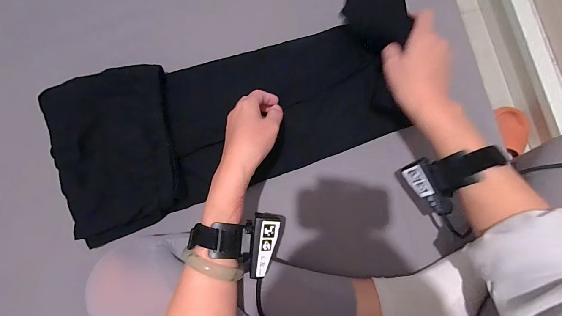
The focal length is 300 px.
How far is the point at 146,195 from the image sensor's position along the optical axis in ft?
1.43

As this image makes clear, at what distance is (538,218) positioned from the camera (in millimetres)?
284

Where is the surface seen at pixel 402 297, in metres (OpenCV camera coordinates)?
(0.158, 0.184, 0.409)

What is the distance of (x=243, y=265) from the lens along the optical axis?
336 millimetres

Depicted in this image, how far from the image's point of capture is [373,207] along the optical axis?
17.52 inches

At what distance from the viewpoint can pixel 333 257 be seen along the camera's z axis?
449 mm

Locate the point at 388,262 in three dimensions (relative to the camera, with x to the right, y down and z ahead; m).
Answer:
(0.153, 0.151, 0.446)

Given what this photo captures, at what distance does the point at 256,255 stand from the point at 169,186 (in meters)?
0.18

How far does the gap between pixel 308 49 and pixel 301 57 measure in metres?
0.02

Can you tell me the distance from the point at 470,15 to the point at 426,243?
2.898 ft

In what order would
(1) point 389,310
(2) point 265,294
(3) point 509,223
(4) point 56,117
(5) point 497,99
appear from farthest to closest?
(5) point 497,99 > (4) point 56,117 > (1) point 389,310 > (2) point 265,294 > (3) point 509,223

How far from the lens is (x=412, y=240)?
1.452 ft

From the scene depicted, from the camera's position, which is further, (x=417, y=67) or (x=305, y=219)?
(x=305, y=219)

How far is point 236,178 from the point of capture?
1.044 feet

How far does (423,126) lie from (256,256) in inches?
9.38

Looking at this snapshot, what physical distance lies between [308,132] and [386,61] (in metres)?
0.14

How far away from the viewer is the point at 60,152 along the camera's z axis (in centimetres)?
44.5

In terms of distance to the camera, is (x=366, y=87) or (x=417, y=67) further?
(x=366, y=87)

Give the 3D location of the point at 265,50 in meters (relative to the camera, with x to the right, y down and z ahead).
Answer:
(-0.026, -0.166, 0.472)

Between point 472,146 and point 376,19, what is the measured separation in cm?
22.9

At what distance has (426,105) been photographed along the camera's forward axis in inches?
13.98

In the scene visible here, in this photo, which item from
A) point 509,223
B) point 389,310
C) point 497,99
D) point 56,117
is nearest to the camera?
point 509,223

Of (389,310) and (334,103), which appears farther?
(334,103)
